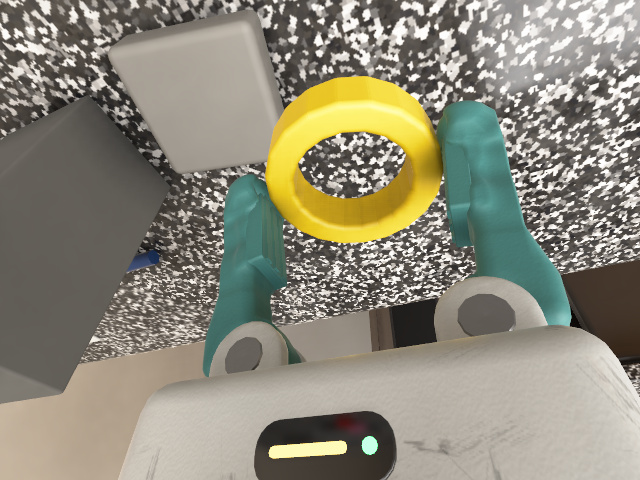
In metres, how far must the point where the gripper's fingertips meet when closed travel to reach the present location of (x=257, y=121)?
0.13

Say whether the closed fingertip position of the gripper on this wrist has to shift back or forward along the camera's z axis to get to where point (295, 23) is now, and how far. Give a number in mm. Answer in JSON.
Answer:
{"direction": "forward", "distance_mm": 94}

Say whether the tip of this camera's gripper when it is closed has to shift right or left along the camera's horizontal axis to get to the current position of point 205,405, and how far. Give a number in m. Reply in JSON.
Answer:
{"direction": "left", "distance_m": 0.029}

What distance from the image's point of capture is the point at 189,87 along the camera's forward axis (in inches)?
8.37

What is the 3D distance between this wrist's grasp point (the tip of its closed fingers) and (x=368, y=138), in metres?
0.16

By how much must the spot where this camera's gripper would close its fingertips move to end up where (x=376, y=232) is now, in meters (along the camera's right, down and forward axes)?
(0.010, 0.022, 0.010)

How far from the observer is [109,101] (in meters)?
0.25

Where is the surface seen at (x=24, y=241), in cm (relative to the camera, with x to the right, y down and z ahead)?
(-15.9, 0.1, 18.6)

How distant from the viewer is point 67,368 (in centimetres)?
19.1

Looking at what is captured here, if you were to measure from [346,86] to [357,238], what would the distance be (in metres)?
0.06

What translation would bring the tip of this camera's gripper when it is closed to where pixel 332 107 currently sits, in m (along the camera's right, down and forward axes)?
(-0.008, -0.011, -0.026)

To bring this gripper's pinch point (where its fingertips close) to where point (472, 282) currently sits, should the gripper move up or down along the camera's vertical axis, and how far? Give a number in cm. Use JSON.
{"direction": "down", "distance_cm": 3.3}

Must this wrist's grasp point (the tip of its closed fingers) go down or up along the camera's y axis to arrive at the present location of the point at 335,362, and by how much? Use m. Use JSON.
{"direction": "down", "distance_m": 0.043}

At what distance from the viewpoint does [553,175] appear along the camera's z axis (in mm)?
289

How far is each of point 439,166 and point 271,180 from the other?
5.3 centimetres

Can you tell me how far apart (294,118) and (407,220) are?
54mm

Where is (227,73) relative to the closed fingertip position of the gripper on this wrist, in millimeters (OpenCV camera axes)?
(-66, -74, 86)

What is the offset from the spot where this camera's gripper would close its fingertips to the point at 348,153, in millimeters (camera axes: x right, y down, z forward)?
(12, -45, 160)

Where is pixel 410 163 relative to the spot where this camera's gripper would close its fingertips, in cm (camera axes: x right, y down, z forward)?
(1.8, 0.0, -1.0)

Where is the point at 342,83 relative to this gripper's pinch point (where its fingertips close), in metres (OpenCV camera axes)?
(-0.004, -0.021, -0.019)
